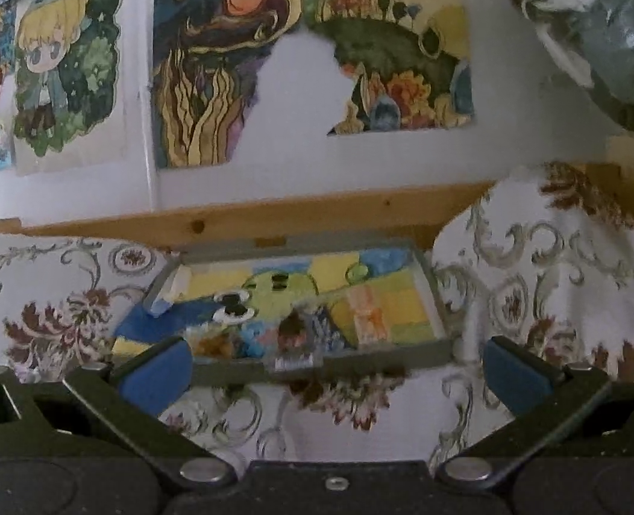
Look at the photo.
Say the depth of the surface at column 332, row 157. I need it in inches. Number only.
27.8
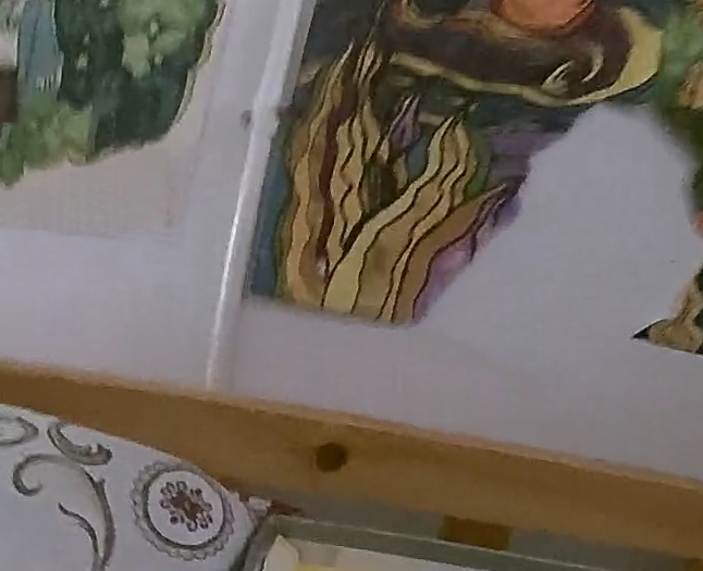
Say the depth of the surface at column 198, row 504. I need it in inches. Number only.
18.0
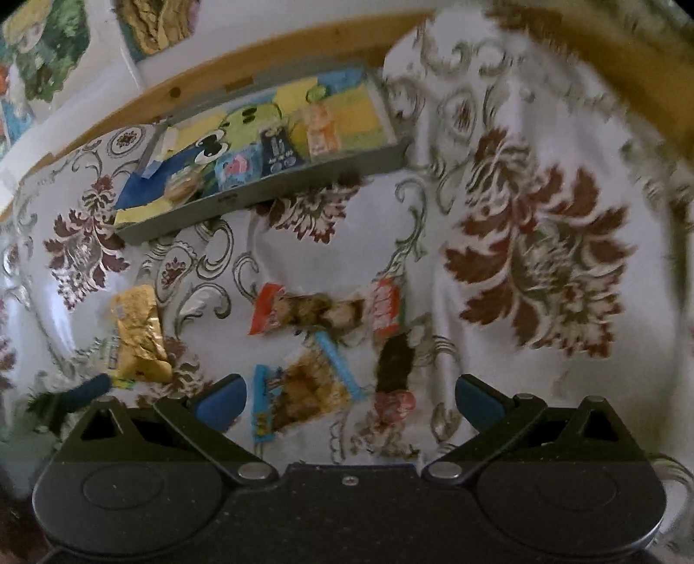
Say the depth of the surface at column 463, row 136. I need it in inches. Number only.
11.2
